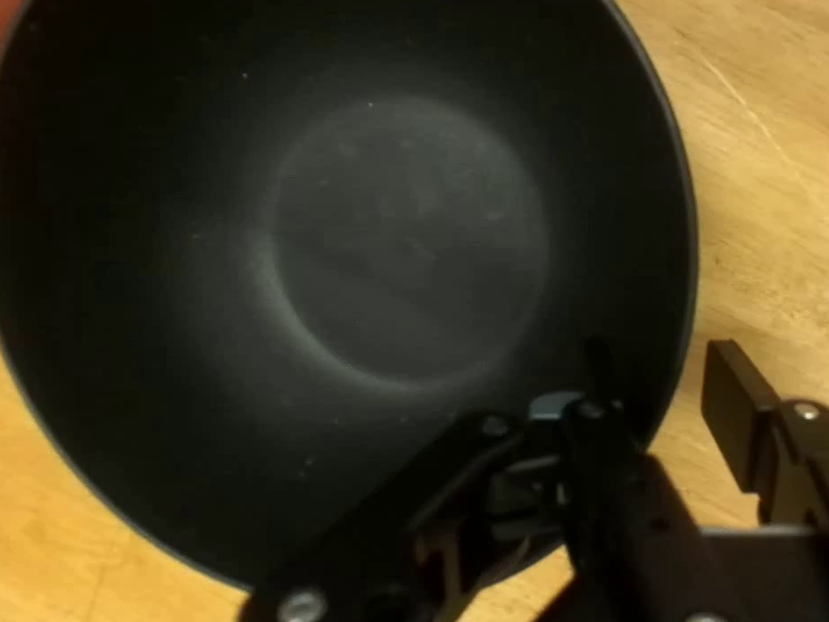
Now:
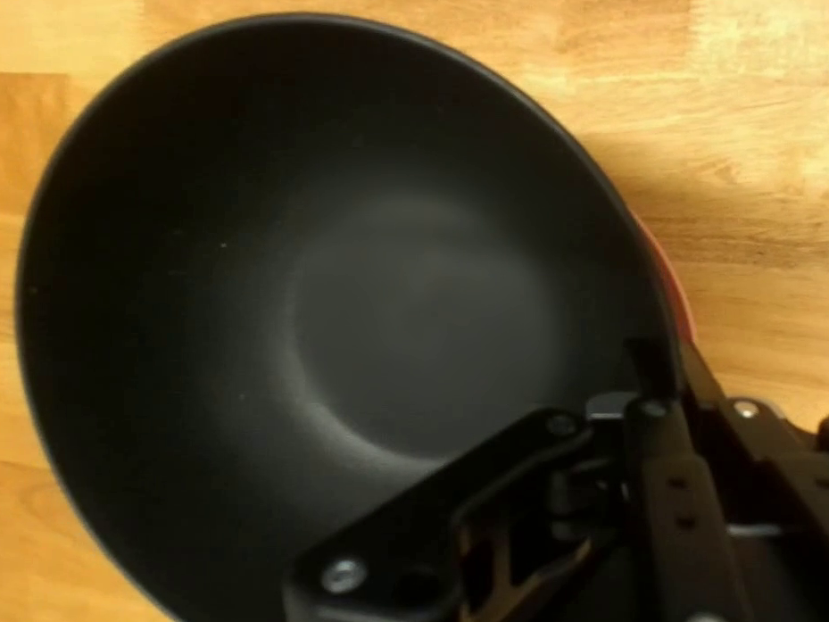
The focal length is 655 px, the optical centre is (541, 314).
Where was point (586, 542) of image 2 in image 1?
on the gripper
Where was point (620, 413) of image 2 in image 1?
on the gripper
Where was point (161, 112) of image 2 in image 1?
out of view
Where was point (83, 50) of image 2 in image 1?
out of view
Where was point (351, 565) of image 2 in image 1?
on the gripper
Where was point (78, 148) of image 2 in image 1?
out of view
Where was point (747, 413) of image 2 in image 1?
on the gripper
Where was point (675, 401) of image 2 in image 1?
on the gripper
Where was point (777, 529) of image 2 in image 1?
on the gripper
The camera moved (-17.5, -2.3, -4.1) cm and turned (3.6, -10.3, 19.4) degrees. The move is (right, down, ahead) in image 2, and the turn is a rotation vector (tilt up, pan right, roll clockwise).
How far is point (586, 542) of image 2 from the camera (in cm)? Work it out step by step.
Match in image 1: it moves with the camera, so can't triangulate
Depth ≈ 12.4 cm
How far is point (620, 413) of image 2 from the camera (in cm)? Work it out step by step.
Match in image 1: it moves with the camera, so can't triangulate
Depth ≈ 13.5 cm
